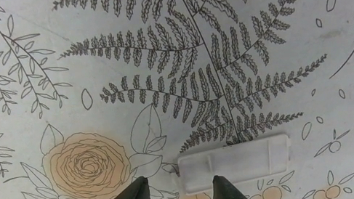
distance from fingertips to the white battery cover seen at (233, 160) (centimetres)	3
